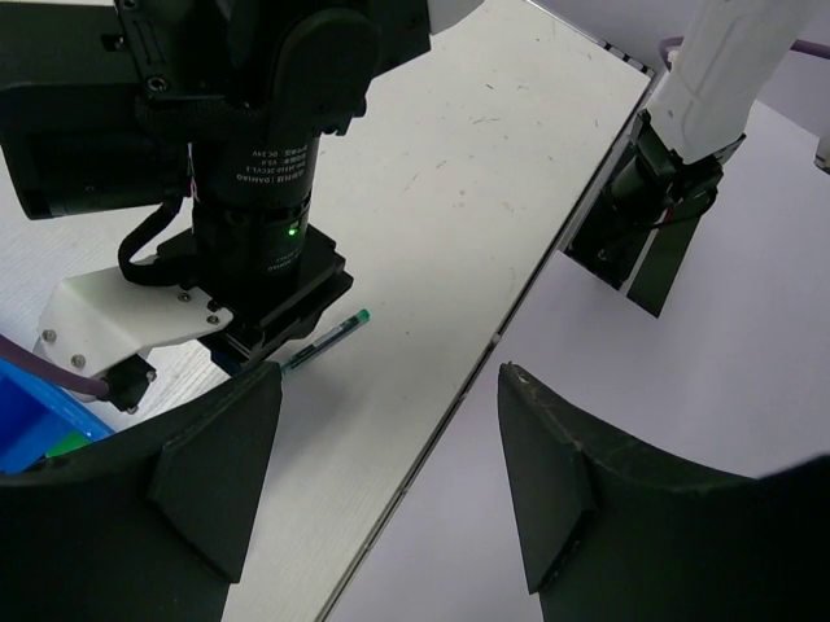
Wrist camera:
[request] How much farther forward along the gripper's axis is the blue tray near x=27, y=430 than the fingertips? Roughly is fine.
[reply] 89 mm
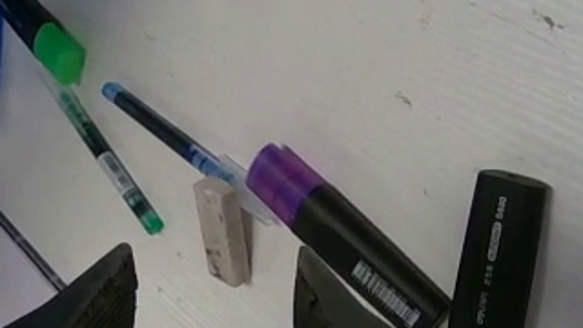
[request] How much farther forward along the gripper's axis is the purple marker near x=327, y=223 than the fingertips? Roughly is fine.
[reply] 93 mm
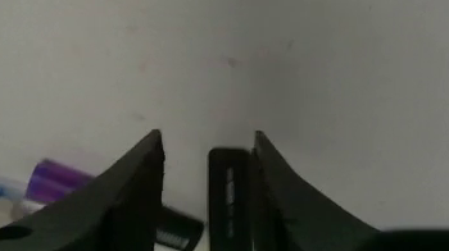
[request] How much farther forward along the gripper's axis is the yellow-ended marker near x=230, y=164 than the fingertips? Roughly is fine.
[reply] 57 mm
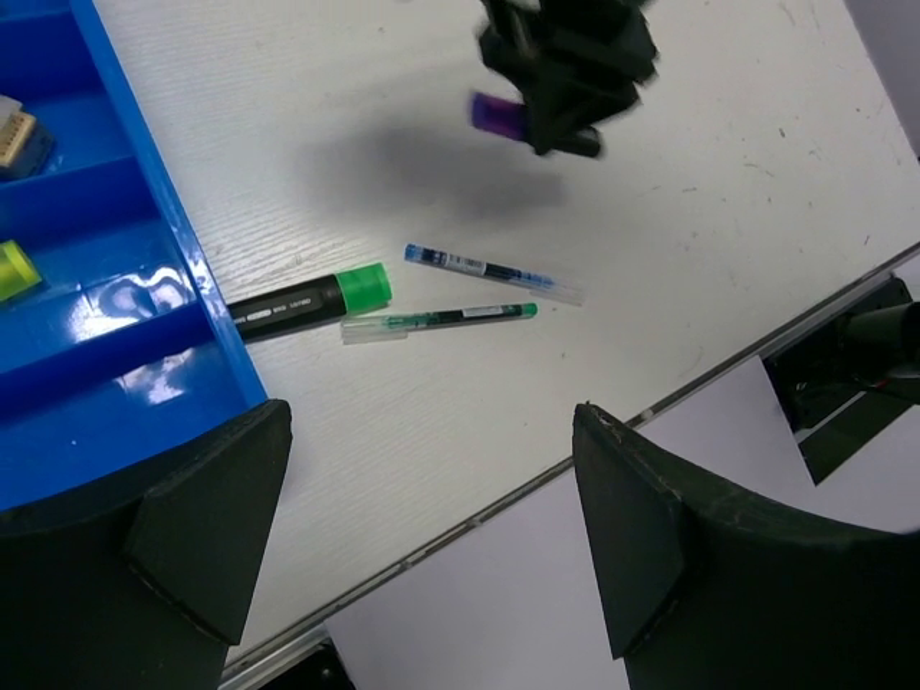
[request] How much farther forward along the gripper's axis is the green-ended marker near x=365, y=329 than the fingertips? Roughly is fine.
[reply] 163 mm
